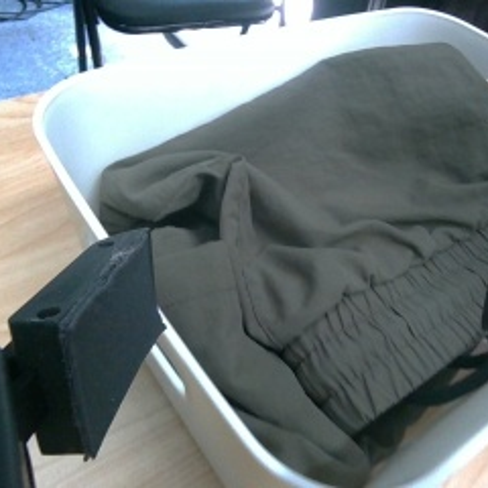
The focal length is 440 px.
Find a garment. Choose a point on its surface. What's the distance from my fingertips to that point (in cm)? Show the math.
Where the fingertips would meet: pixel (318, 273), depth ≈ 11.4 cm
Garment: pixel (358, 184), depth ≈ 27.4 cm
Ahead = object depth − fingertip depth = 27.4 − 11.4 = 16.0 cm
Right of the fingertips ≈ 3.9 cm
Down from the fingertips ≈ -4.5 cm
Distance = √(ahead² + right² + down²) = √(16.0² + 3.9² + (-4.5)²) = 17.1 cm
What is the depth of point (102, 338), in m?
0.074
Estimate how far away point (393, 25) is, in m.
0.295
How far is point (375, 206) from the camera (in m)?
0.260
